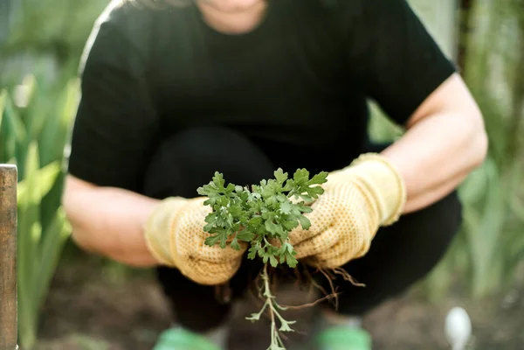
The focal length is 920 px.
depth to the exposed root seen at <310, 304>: 107 cm
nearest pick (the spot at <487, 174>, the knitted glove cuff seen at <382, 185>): the knitted glove cuff seen at <382, 185>
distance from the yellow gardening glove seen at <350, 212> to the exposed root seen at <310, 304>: 12 cm
